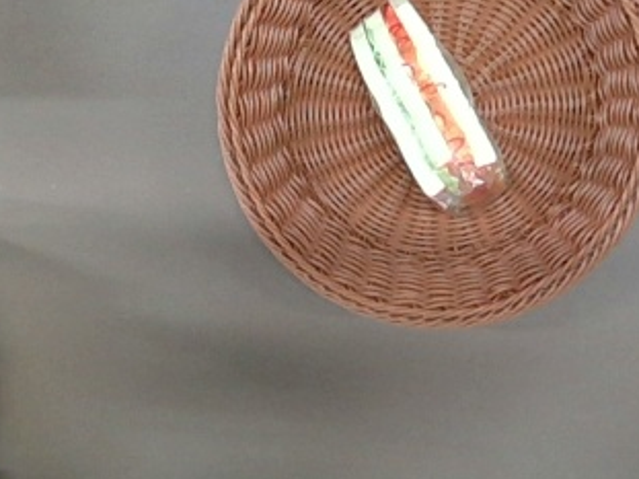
**Question:** Which object is smaller, the round reddish-brown wicker basket located at (313, 241) or the sandwich, in terms of real physical size?
**Answer:** sandwich

**Question:** To get to the sandwich in this view, which way must the round reddish-brown wicker basket located at (313, 241) slide, left or right?
**Answer:** right

**Question:** To get the sandwich onto the round reddish-brown wicker basket located at (313, 241), is the required image direction down or up?
**Answer:** down

